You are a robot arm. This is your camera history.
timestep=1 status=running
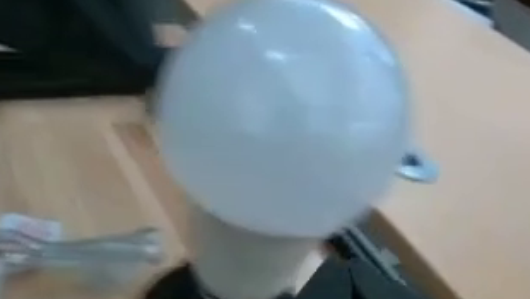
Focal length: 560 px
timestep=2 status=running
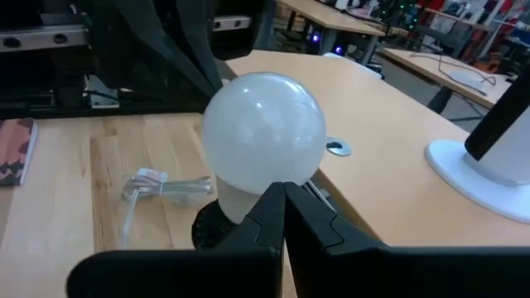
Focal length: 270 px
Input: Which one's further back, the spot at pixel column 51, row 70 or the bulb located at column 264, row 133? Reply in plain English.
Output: That's the spot at pixel column 51, row 70.
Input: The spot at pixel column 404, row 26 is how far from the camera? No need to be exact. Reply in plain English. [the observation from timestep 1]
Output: Maybe 42 inches.
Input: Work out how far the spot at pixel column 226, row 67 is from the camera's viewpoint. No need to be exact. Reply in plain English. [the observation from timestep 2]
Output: I'd estimate 35 inches.
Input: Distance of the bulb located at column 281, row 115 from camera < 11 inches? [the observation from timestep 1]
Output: Yes
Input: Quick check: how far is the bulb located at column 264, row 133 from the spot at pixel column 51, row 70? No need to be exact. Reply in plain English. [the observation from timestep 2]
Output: I get 5 inches.
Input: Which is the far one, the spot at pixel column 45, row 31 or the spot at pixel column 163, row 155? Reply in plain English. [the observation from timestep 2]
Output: That's the spot at pixel column 163, row 155.
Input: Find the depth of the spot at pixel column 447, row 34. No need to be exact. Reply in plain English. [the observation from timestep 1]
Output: About 44 inches from the camera.
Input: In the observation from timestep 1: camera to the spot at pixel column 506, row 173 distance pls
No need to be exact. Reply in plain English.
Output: About 27 inches from the camera.
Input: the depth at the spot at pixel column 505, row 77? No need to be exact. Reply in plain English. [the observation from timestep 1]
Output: I'd estimate 39 inches.
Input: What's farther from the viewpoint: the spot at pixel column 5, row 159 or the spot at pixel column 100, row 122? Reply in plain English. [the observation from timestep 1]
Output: Probably the spot at pixel column 100, row 122.
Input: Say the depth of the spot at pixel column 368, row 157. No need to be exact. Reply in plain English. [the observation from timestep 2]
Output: Estimated at 25 inches.
